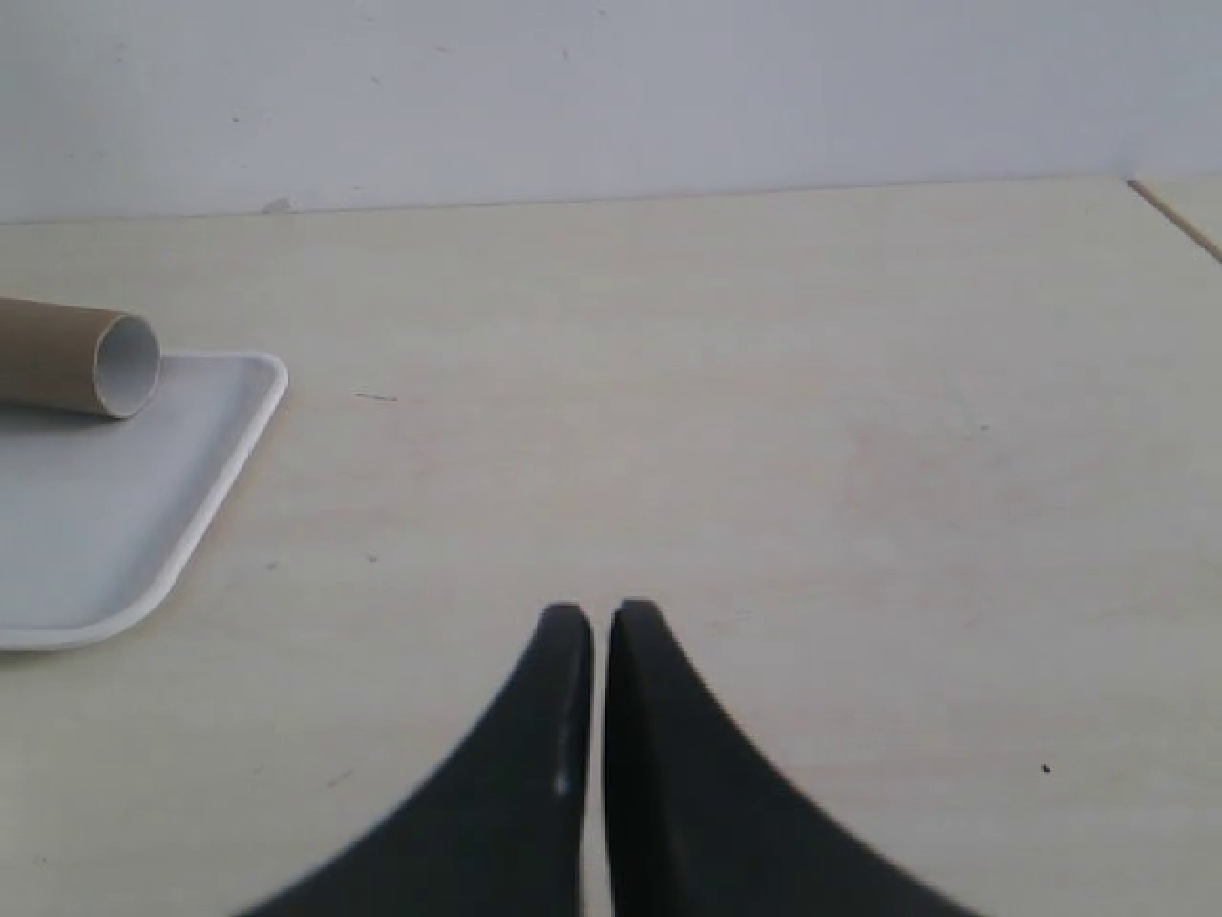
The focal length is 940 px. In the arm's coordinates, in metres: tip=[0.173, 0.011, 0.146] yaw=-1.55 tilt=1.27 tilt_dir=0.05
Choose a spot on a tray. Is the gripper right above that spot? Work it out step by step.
Tray: pixel (107, 505)
Going straight down, the gripper lands: below the picture
Offset right in the picture: about -0.228 m
Offset up in the picture: about 0.230 m
Picture right, in the arm's axes = (cos(yaw), sin(yaw)) = (cos(-1.55), sin(-1.55)) = (0.021, -1.000)
Picture up, in the arm's axes = (-sin(yaw), cos(yaw)) = (1.000, 0.021)
Move = offset right * picture right + offset up * picture up = -0.228 * (0.021, -1.000) + 0.230 * (1.000, 0.021) = (0.225, 0.233) m
Goal = tip + move = (0.173, 0.011) + (0.225, 0.233) = (0.398, 0.244) m
Length of the move = sqrt(0.225^2 + 0.233^2) = 0.324 m
Lined up (within 0.02 m)? 0.324 >= 0.02, so no
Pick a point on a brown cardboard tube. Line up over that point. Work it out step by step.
Brown cardboard tube: pixel (69, 358)
Going straight down, the gripper lands: below the picture
Offset right in the picture: about -0.258 m
Offset up in the picture: about 0.291 m
Picture right, in the arm's axes = (cos(yaw), sin(yaw)) = (cos(-1.55), sin(-1.55)) = (0.021, -1.000)
Picture up, in the arm's axes = (-sin(yaw), cos(yaw)) = (1.000, 0.021)
Move = offset right * picture right + offset up * picture up = -0.258 * (0.021, -1.000) + 0.291 * (1.000, 0.021) = (0.286, 0.264) m
Goal = tip + move = (0.173, 0.011) + (0.286, 0.264) = (0.459, 0.275) m
Length of the move = sqrt(0.286^2 + 0.264^2) = 0.389 m
Lined up to begin with (within 0.02 m)? 0.389 >= 0.02, so no
